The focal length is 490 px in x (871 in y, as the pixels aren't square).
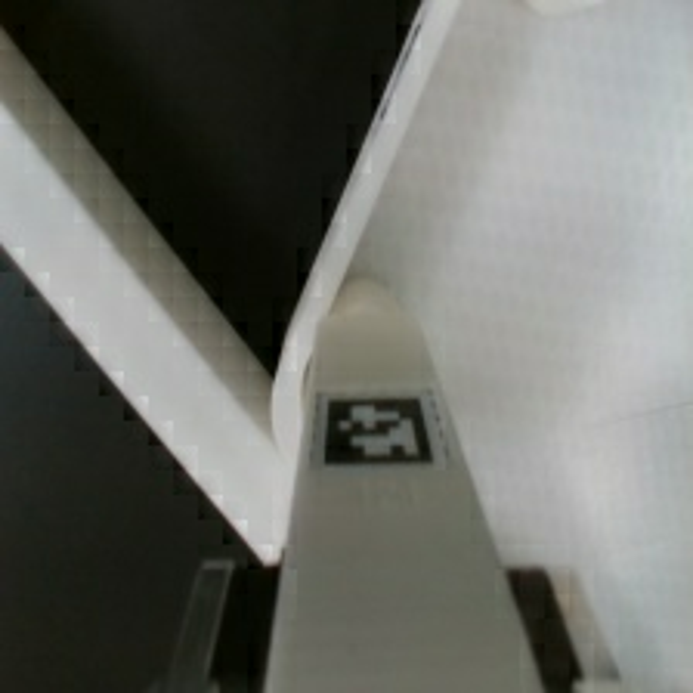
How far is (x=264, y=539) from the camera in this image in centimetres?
15.7

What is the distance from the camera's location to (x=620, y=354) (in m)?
0.186

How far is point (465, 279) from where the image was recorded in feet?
0.591

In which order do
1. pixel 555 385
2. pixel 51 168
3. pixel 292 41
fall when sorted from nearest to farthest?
pixel 51 168
pixel 292 41
pixel 555 385

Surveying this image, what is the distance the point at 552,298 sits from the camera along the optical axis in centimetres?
18.2

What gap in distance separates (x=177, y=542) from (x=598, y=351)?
167 millimetres

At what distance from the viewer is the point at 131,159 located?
6.70 inches

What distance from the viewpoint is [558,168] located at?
17.5 cm

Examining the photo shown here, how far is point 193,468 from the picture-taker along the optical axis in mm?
153

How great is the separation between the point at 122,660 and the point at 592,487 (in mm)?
192

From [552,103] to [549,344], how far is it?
0.049m

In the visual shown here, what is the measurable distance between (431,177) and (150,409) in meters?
0.104

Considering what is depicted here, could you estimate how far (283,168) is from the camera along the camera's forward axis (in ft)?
0.565

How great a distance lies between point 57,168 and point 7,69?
2.9 centimetres

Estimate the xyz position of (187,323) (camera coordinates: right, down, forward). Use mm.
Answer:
(-52, -3, 154)

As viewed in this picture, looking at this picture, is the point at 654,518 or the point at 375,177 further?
the point at 654,518

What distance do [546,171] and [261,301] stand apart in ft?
0.347

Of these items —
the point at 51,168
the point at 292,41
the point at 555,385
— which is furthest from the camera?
the point at 555,385

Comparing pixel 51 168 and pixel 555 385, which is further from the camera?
pixel 555 385

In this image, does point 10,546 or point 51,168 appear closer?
point 51,168

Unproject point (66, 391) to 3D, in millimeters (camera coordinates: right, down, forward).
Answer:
(-106, 10, 182)

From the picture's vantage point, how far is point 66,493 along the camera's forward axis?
0.188 metres

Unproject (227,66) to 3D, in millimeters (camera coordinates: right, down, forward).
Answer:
(-42, -53, 167)
